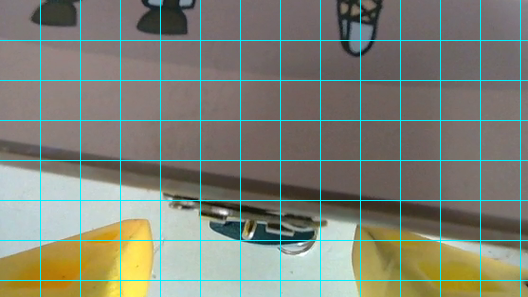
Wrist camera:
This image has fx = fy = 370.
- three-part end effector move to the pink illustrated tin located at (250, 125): left by 1 millimetre / up by 50 millimetres / back by 30 millimetres
